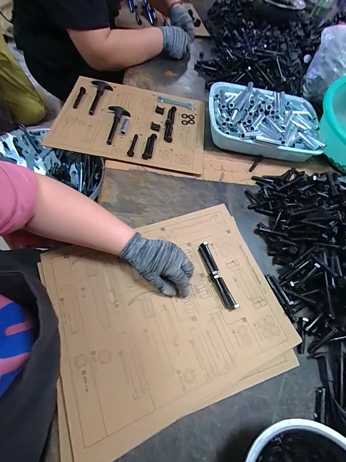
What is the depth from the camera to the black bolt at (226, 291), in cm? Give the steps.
Edge pixels: (215, 277), (234, 309)
True span parallel to the image plane ≈ 6.7 cm
Span in the image = √((234 − 215)² + (309 − 277)²) = 37 px
Focal length ≈ 230 px
Depth = focal length × true span ÷ span in the image = 230 × 6.7 ÷ 37 = 41.6 cm
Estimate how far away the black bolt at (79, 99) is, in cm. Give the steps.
Edge pixels: (84, 87), (75, 109)
True span parallel to the image plane ≈ 6.4 cm
Span in the image = √((84 − 75)² + (109 − 87)²) = 24 px
Depth = focal length × true span ÷ span in the image = 230 × 6.4 ÷ 24 = 61.3 cm
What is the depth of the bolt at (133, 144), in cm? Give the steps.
Edge pixels: (138, 135), (129, 157)
True span parallel to the image plane ≈ 5.8 cm
Span in the image = √((138 − 129)² + (157 − 135)²) = 24 px
Depth = focal length × true span ÷ span in the image = 230 × 5.8 ÷ 24 = 55.6 cm
